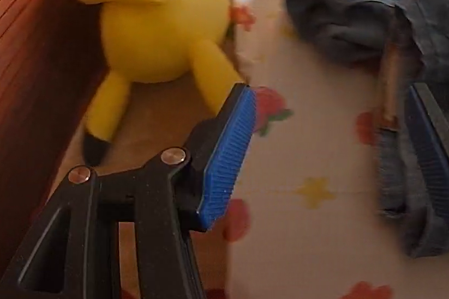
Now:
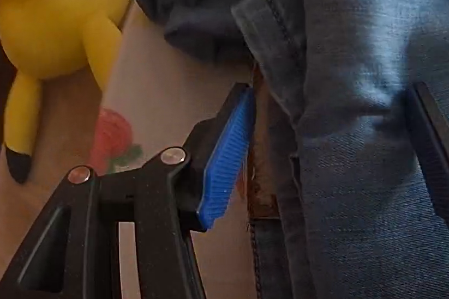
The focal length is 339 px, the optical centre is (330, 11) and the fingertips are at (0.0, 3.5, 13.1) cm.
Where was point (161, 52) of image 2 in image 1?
[304, 55]
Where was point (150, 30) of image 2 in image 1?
[293, 42]
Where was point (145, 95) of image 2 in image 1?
[294, 81]
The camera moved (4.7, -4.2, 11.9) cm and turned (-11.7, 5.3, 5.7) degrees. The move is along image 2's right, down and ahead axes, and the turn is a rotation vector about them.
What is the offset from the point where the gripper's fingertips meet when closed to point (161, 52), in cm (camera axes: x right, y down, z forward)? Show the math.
Match in image 1: (304, 55)
Lens distortion: too large to triangulate
Estimated depth ≈ 17.7 cm
Right of the camera ≈ -9.8 cm
Down from the camera ≈ 2.4 cm
From the fingertips = (right, down, depth) - fingertips = (-9.8, 2.4, 17.7) - (0.0, 3.5, 13.1) = (-9.8, -1.1, 4.6) cm
Would the fingertips close on that exact spot? no
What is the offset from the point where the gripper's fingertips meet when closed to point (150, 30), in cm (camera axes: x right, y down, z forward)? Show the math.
Match in image 1: (293, 42)
Lens distortion: too large to triangulate
Estimated depth ≈ 18.6 cm
Right of the camera ≈ -11.0 cm
Down from the camera ≈ 1.1 cm
From the fingertips = (right, down, depth) - fingertips = (-11.0, 1.1, 18.6) - (0.0, 3.5, 13.1) = (-11.0, -2.4, 5.5) cm
Would the fingertips close on that exact spot? no
